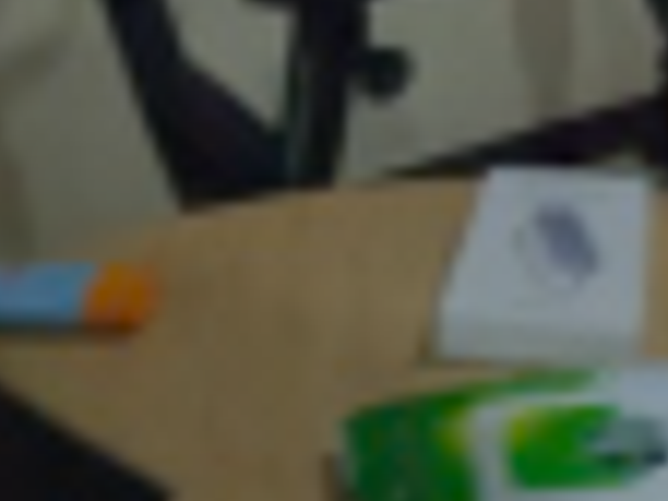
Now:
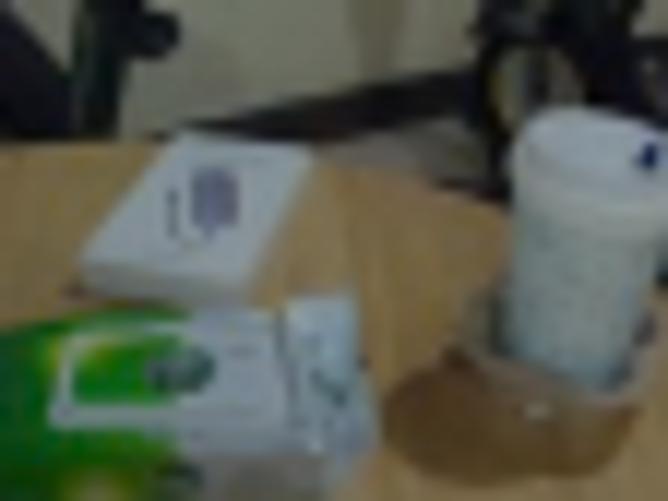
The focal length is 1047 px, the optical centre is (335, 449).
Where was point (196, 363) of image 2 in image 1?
[646, 434]
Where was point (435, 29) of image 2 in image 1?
[606, 61]
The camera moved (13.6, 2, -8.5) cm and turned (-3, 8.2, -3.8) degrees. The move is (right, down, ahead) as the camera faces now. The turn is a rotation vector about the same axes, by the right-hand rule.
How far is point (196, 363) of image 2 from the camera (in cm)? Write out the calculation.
In image 1: (646, 434)
Lens distortion: too large to triangulate
Depth ≈ 51.4 cm
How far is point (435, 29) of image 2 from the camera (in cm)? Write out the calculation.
In image 1: (606, 61)
Lens distortion: too large to triangulate
Depth ≈ 266.6 cm
